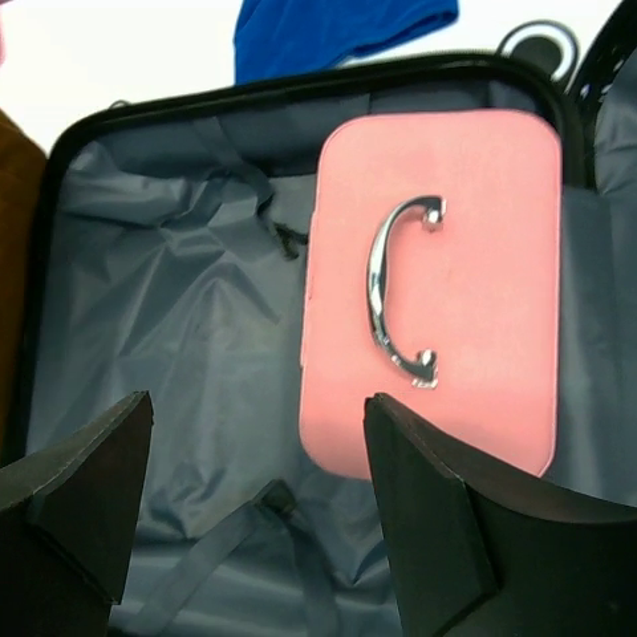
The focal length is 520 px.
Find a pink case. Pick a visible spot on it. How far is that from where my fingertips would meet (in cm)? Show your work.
Where the fingertips would meet: at (257, 400), depth ≈ 14.9 cm
Pink case: at (430, 292), depth ≈ 25.9 cm
Ahead = object depth − fingertip depth = 25.9 − 14.9 = 11.0 cm
Right of the fingertips ≈ 8.4 cm
Down from the fingertips ≈ -3.8 cm
Straight-line distance = √(ahead² + right² + down²) = √(11.0² + 8.4² + (-3.8)²) = 14.4 cm
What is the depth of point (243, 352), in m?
0.461
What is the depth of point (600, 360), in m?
0.270
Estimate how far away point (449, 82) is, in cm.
32.6
